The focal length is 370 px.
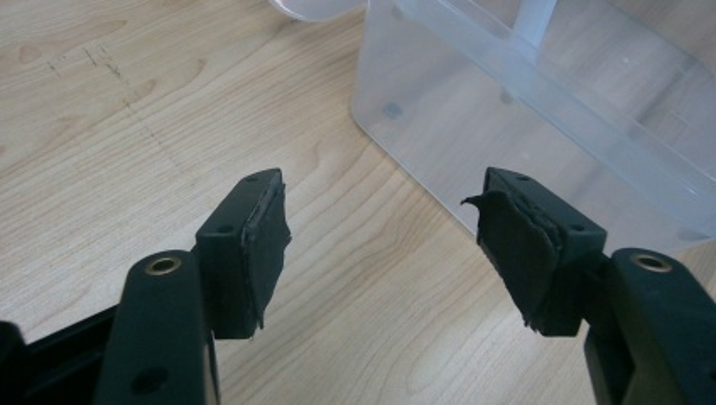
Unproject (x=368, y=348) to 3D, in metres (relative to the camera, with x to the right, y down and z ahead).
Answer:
(0.005, 0.069, 0.172)

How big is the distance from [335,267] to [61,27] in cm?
23.3

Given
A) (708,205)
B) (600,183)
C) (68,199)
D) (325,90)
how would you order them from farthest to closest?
1. (325,90)
2. (68,199)
3. (600,183)
4. (708,205)

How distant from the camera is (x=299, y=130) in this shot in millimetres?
223

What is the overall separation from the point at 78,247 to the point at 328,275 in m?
0.119

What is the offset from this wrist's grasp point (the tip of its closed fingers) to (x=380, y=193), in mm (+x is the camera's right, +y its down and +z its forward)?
(8, -1, 104)

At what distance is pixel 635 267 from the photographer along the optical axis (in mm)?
67

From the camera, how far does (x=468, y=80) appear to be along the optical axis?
0.151m

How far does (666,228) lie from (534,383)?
0.315ft

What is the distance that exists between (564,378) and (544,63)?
151 millimetres

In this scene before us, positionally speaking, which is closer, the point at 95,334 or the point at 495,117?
the point at 95,334

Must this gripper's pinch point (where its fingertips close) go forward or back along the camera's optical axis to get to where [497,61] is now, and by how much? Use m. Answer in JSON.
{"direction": "forward", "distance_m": 0.025}

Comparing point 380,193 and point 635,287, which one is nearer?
point 635,287

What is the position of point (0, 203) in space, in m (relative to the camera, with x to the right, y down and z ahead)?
(-0.172, 0.000, 0.176)

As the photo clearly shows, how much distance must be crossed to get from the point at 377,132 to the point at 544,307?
15.7 cm

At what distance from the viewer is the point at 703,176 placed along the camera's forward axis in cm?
10.6

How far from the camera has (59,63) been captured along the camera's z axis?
0.219 metres

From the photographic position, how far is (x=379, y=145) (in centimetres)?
22.7

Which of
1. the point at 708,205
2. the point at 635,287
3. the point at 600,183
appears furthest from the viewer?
the point at 600,183

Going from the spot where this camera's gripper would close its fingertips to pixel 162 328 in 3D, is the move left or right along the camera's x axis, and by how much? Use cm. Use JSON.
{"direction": "left", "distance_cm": 3.5}

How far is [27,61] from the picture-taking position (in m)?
0.216

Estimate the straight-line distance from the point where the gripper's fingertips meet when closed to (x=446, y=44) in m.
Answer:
0.079

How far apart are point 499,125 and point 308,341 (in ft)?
0.419

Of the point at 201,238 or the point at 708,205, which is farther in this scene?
the point at 708,205

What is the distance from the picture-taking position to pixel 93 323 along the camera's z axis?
0.213 ft

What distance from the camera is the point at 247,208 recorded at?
0.278 ft

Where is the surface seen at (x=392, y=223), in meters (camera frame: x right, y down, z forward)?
(0.019, 0.012, 0.204)
